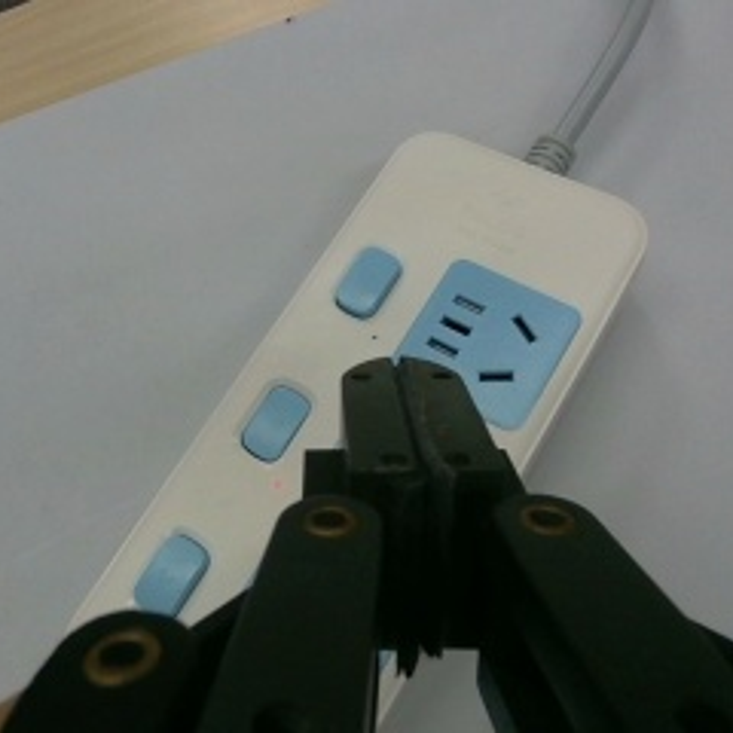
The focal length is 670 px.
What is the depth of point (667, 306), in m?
0.181
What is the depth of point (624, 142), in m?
0.202
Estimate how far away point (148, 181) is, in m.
0.232
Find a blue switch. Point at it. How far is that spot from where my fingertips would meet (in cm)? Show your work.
Where the fingertips would meet: pixel (398, 411), depth ≈ 11.4 cm
Blue switch: pixel (279, 423), depth ≈ 15.8 cm
Ahead = object depth - fingertip depth = 15.8 - 11.4 = 4.4 cm
Right of the fingertips ≈ -2.4 cm
Down from the fingertips ≈ 0.6 cm
Distance = sqrt(ahead^2 + right^2 + down^2) = sqrt(4.4^2 + (-2.4)^2 + 0.6^2) = 5.0 cm
